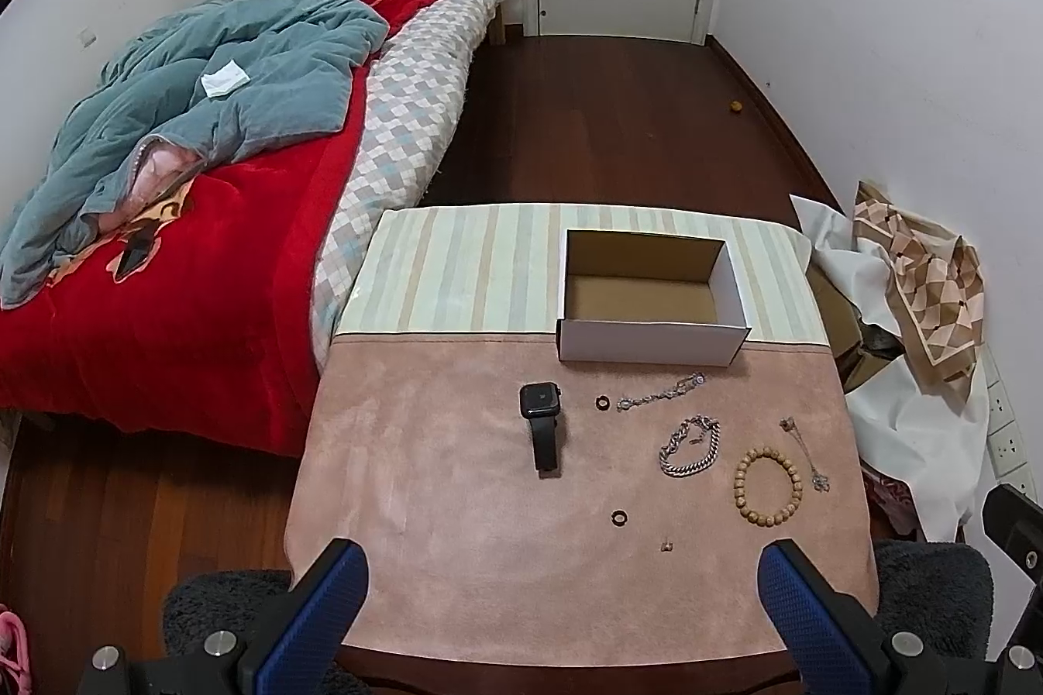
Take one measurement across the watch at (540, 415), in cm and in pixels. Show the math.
True span: about 7.9 cm
Endpoints: (538, 383), (546, 472)
Apparent span = sqrt((546 - 538)^2 + (472 - 383)^2) = 89 px
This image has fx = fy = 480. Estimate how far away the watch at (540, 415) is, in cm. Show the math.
Distance = focal length * true span / apparent span = 480 * 7.9 / 89 = 42.6 cm
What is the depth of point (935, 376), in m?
0.706
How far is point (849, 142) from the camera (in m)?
1.053
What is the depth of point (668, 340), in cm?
44.2
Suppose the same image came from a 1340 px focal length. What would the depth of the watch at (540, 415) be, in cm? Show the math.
Distance = focal length * true span / apparent span = 1340 * 7.9 / 89 = 118.9 cm
